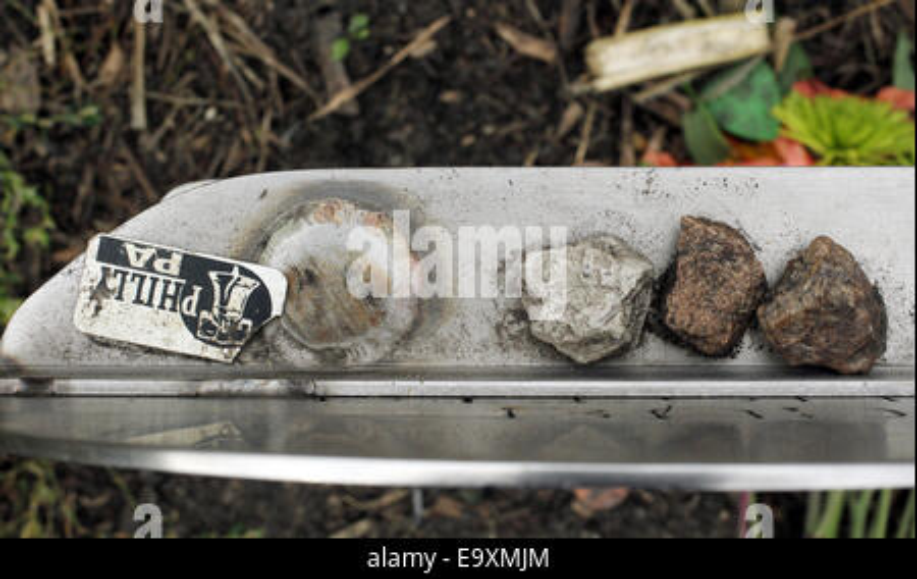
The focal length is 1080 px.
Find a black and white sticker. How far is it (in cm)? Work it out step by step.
Location: (176, 298)
Endpoints: (80, 288), (282, 310)
Span in the image = sqrt((282 - 80)^2 + (310 - 288)^2) = 203 px
Real span ≈ 4.7 cm
Depth = focal length * real span / span in the image = 1080 * 4.7 / 203 = 25.0 cm
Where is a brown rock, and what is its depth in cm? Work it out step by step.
Location: (712, 288)
Endpoints: (708, 353), (714, 221)
Span in the image = sqrt((714 - 708)^2 + (353 - 221)^2) = 132 px
Real span ≈ 3.0 cm
Depth = focal length * real span / span in the image = 1080 * 3.0 / 132 = 24.5 cm
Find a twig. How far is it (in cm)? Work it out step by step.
Location: (380, 72)
Endpoints: (310, 121), (451, 19)
Span in the image = sqrt((451 - 310)^2 + (121 - 19)^2) = 174 px
Real span ≈ 5.4 cm
Depth = focal length * real span / span in the image = 1080 * 5.4 / 174 = 33.5 cm
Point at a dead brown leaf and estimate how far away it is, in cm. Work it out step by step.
Location: (528, 43)
Endpoints: (496, 27), (555, 58)
Span in the image = sqrt((555 - 496)^2 + (58 - 27)^2) = 67 px
Real span ≈ 2.1 cm
Depth = focal length * real span / span in the image = 1080 * 2.1 / 67 = 33.9 cm
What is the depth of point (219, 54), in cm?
33.7
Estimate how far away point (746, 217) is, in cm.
25.3
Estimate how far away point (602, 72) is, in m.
0.332
